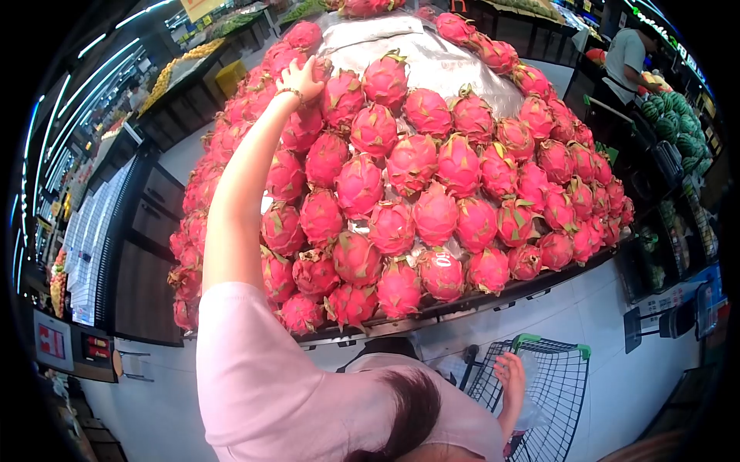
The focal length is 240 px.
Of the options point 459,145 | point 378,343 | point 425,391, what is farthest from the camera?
point 378,343

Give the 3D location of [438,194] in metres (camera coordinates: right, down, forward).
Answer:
(0.119, -0.082, 0.424)

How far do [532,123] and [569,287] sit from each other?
1.33m

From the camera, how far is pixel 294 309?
1.484 feet

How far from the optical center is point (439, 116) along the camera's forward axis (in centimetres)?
40.0

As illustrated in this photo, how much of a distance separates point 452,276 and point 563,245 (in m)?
0.28

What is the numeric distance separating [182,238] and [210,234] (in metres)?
0.54

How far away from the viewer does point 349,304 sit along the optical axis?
1.481 ft

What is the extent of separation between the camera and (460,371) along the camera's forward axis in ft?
3.58

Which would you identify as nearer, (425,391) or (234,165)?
(425,391)

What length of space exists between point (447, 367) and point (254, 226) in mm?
1277

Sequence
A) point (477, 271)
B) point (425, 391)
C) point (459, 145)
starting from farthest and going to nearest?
point (477, 271) > point (459, 145) > point (425, 391)

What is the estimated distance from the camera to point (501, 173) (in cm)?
40.6

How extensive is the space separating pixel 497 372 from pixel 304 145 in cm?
65.6

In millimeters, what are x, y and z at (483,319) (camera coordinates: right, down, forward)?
(602, 443, 1152)

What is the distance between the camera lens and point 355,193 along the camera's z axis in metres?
0.41

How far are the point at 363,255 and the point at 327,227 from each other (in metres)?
0.09

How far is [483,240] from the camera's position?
43.6 cm

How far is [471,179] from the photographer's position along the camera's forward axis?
41.1 cm

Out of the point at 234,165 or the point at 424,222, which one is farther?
the point at 424,222

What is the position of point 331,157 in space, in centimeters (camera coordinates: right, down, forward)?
(-7.9, -15.2, 42.0)

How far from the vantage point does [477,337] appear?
118.5 cm
